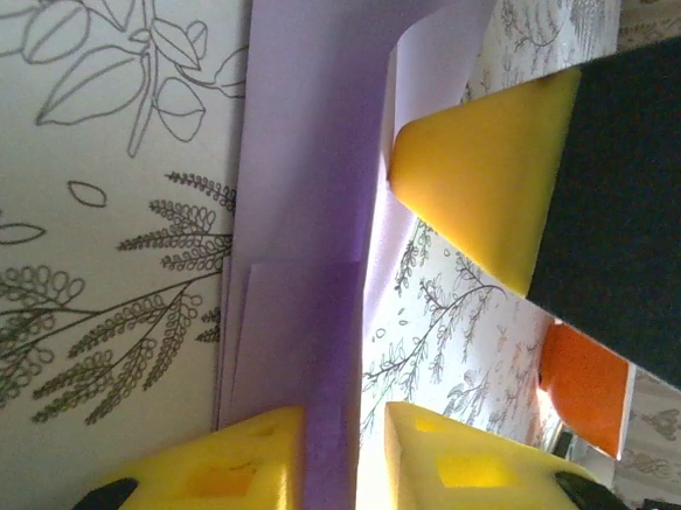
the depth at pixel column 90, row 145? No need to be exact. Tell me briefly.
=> I'd say 6cm.
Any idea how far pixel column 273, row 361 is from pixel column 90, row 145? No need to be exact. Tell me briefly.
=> About 5cm.
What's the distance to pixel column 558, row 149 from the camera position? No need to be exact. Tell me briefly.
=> About 7cm.
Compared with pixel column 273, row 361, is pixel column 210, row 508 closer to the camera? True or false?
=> true
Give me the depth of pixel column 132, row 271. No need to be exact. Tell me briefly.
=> Pixel column 132, row 271 sits about 7cm away.
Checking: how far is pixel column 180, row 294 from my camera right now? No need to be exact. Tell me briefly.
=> About 8cm.
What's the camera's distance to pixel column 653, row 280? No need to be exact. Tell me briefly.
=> About 6cm.
